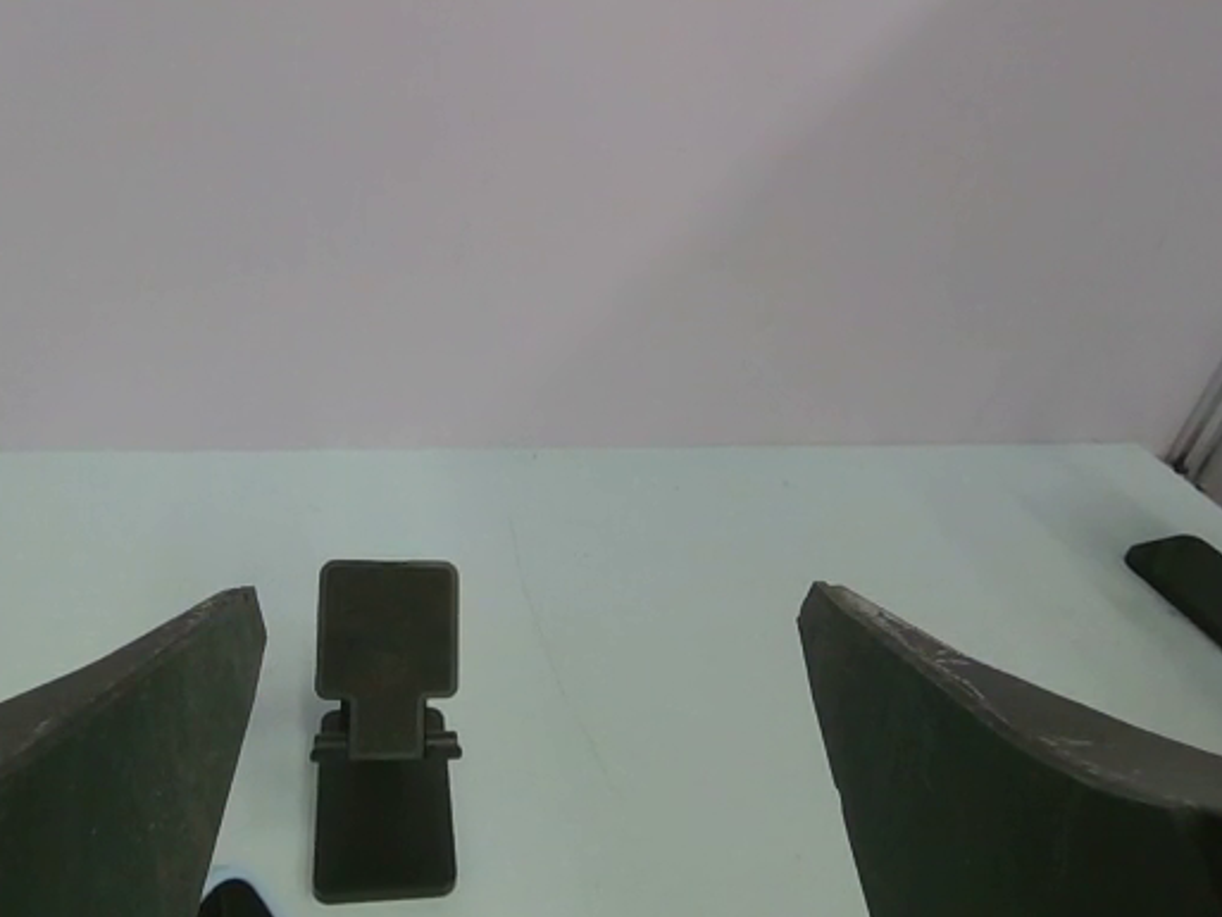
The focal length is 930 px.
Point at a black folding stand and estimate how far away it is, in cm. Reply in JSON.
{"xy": [384, 839], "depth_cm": 46.9}
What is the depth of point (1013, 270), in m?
0.78
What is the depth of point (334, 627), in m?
0.45
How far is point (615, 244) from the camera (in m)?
0.69
